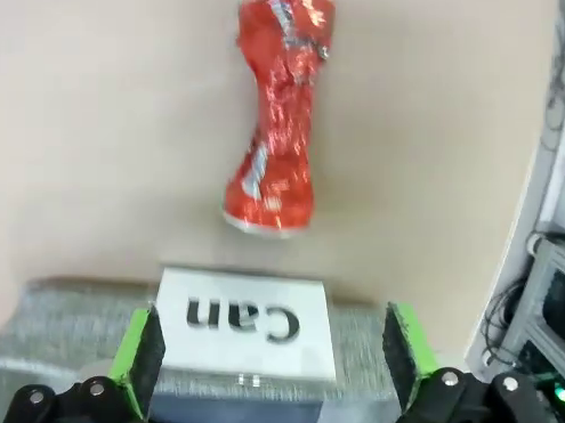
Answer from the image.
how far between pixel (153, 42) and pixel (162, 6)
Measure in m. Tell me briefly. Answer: Around 0.023 m, point to point.
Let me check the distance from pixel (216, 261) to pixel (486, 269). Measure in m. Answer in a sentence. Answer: It comes to 0.210 m.
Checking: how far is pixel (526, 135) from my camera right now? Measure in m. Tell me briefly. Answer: 0.266 m or so.
